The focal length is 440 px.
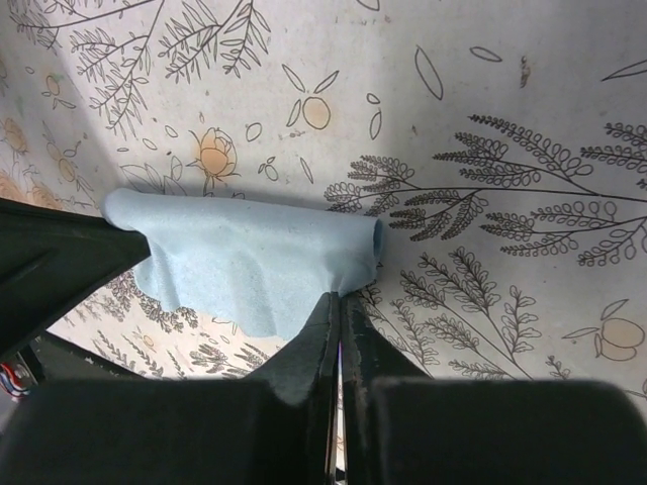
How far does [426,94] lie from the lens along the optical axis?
10.6cm

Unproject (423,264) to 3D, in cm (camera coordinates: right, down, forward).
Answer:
(3.0, 0.6, 12.8)

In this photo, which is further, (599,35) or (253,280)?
(253,280)

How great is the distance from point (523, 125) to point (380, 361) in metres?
0.061

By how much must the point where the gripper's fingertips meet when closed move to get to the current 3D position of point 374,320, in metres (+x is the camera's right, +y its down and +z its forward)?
(0.011, 0.007, 0.001)

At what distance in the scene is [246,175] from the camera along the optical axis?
151 millimetres

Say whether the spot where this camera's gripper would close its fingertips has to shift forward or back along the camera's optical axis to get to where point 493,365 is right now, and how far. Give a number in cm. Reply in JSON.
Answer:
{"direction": "back", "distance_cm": 1.8}

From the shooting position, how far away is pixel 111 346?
28.8 cm

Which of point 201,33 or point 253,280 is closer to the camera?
point 201,33

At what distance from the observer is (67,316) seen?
30.6 cm

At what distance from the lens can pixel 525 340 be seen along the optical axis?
121 mm

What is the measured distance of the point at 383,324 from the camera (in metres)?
0.148

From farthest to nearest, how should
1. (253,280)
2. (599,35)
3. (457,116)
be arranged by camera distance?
(253,280), (457,116), (599,35)

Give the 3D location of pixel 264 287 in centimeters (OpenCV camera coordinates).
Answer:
(-2.2, 1.7, 16.7)

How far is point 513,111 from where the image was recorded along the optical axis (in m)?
0.097

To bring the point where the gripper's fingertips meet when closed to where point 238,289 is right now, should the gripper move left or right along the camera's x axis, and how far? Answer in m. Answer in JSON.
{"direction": "left", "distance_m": 0.040}

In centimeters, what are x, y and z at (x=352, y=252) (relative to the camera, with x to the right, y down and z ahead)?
(0.9, 0.3, 13.2)

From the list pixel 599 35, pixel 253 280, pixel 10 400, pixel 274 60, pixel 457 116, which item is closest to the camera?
pixel 599 35

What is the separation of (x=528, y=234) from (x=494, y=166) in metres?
0.020

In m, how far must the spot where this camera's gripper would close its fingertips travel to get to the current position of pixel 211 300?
0.070

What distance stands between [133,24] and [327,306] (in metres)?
0.113

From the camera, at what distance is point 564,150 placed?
0.309 feet

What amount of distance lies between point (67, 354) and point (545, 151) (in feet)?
1.192

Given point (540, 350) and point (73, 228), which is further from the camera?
point (73, 228)

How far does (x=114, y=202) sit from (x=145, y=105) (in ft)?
0.152

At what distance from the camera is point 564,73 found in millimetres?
88

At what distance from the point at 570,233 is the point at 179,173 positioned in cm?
13.5
